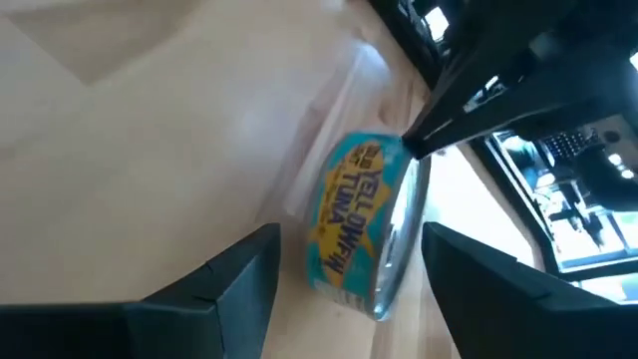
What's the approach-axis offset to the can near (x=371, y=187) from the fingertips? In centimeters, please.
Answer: Around 1.7 cm
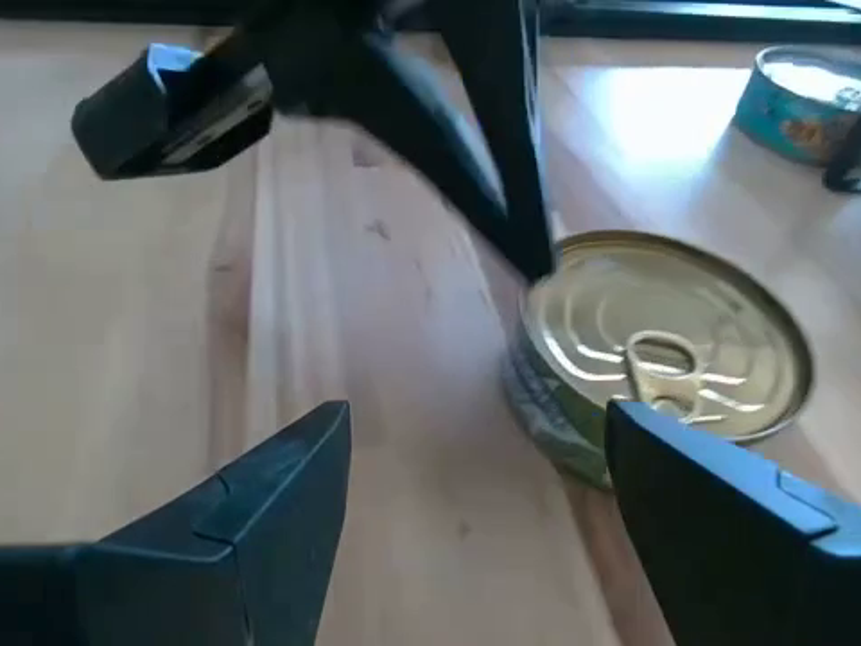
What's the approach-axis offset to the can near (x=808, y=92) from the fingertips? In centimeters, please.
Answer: Around 24.3 cm
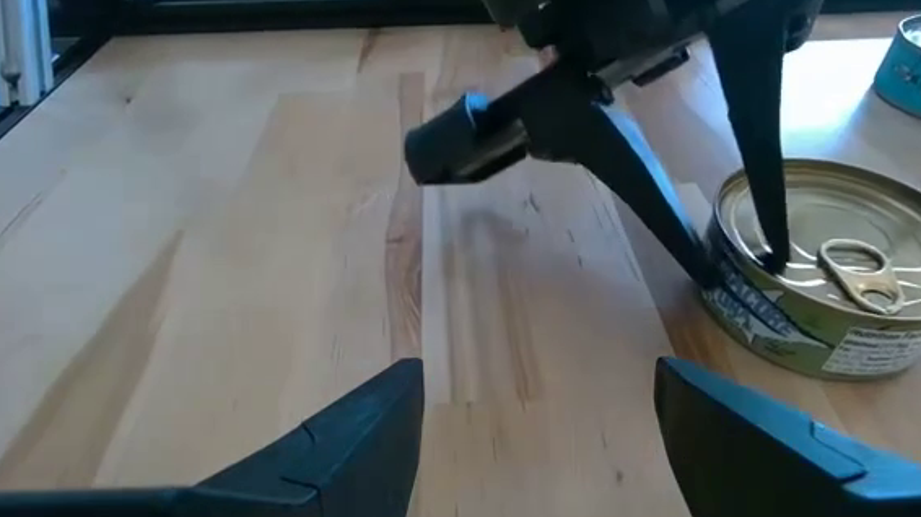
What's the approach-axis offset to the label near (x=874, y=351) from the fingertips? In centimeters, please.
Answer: Around 5.1 cm
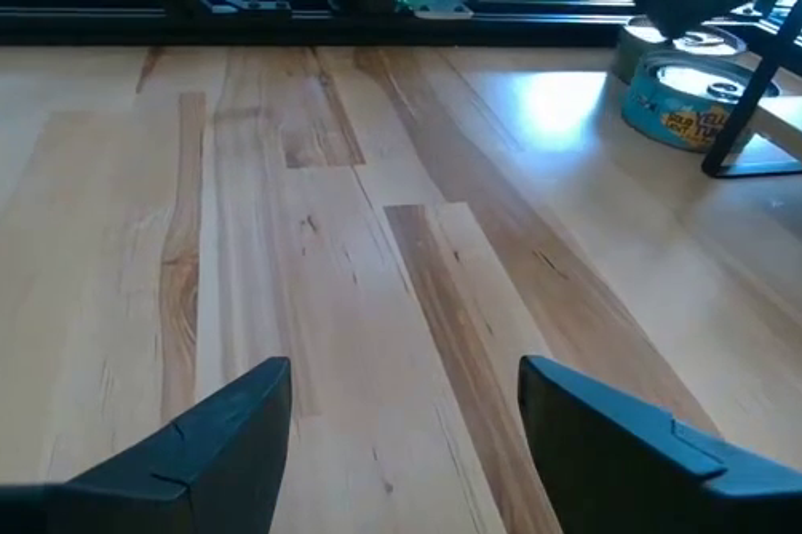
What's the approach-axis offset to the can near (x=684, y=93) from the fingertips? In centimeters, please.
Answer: Around 24.5 cm
